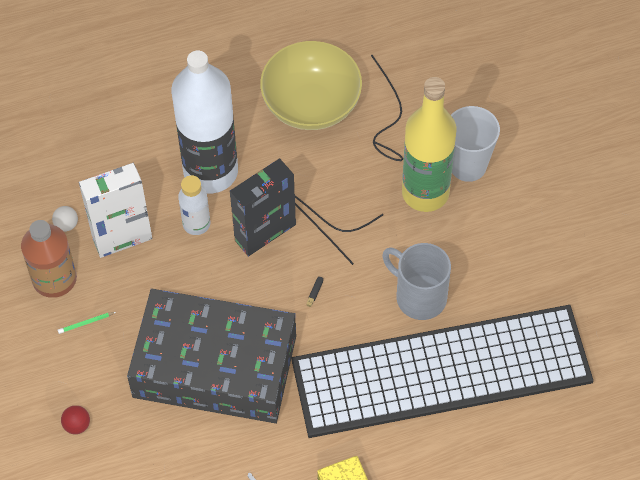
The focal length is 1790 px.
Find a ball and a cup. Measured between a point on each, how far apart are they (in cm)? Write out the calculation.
Ball: at (75, 419), depth ~ 261.1 cm
Cup: at (473, 142), depth ~ 285.1 cm
Gap in the image plane ~ 73.2 cm
Depth gap = 285.1 - 261.1 = 24.0 cm
Distance = sqrt(gap in the image plane**2 + depth gap**2) = sqrt(73.2**2 + 24.0**2) = 77.0 cm
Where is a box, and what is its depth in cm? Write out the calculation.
Pixel: (116, 209)
Opposite edges: (88, 220), (144, 200)
Apparent size = sqrt((144 - 88)**2 + (220 - 200)**2) = 59 px
True size ~ 9.0 cm
Depth = focal length * true size / apparent size = 1790 * 9.0 / 59 = 273.1 cm
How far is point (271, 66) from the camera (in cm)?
290.5
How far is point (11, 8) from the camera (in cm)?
301.6
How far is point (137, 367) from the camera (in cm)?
260.6
